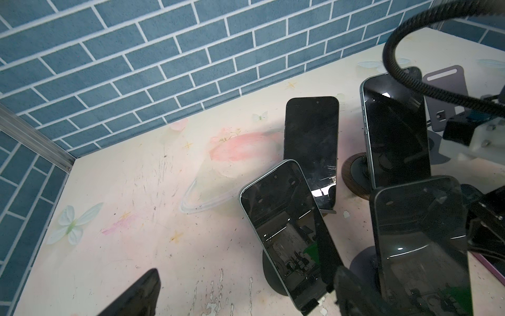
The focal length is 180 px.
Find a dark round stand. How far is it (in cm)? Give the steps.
Location: (355, 167)
Endpoints: (352, 155), (358, 196)
Size in the image = sqrt((358 - 352)^2 + (196 - 155)^2) = 41 px
True size ≈ 7.3 cm
Depth = focal length * true size / size in the image = 180 * 7.3 / 41 = 32.0 cm
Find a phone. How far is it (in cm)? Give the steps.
Location: (277, 203)
Endpoints: (264, 174), (325, 294)
Size in the image = sqrt((325 - 264)^2 + (294 - 174)^2) = 135 px
True size ≈ 14.6 cm
Depth = focal length * true size / size in the image = 180 * 14.6 / 135 = 19.5 cm
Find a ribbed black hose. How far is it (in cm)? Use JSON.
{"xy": [458, 9], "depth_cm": 8.6}
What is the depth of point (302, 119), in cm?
25.2
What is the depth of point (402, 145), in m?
0.24
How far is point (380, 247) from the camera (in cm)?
15.5
